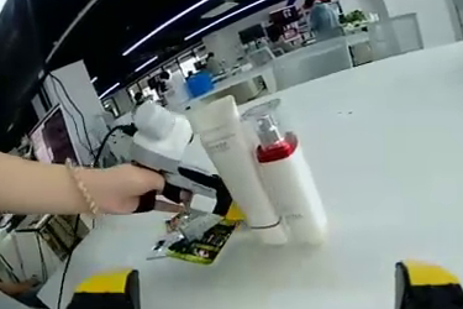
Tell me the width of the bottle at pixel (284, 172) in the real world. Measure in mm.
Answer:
The span of the bottle at pixel (284, 172) from edge to edge is 47mm.
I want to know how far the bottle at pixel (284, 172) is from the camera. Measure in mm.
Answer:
The camera is separated from the bottle at pixel (284, 172) by 241mm.
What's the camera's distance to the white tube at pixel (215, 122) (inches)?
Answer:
In camera coordinates, the white tube at pixel (215, 122) has a depth of 10.1in.
